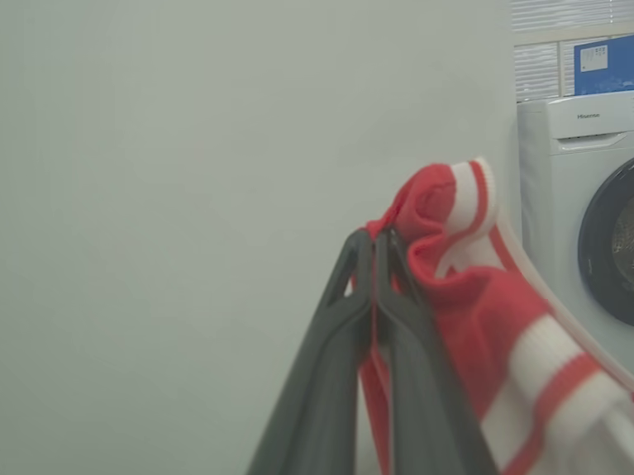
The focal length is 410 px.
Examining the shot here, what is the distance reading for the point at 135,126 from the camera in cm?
59.2

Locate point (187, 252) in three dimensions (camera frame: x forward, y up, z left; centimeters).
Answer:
(65.9, -2.2, 19.4)

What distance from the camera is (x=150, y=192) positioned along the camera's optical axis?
0.616 meters

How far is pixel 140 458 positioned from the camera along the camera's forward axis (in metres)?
0.526

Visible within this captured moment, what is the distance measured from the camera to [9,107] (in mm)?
424

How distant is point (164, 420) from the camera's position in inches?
21.58

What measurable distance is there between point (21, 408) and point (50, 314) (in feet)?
0.321

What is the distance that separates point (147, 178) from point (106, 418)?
307 mm

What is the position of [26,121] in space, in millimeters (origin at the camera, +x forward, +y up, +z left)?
(432, 115, 283)

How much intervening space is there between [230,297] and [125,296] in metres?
0.229

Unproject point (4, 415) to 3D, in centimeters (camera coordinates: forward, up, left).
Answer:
(45.1, -17.6, 30.8)

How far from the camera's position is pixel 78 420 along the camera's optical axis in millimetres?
487

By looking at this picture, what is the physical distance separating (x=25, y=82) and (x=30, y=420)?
344 mm

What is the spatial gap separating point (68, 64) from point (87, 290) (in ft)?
0.944

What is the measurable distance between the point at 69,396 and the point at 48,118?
29.7 centimetres

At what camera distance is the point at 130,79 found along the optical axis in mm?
577

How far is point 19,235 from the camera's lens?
442mm

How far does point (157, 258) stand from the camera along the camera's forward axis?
0.631 metres
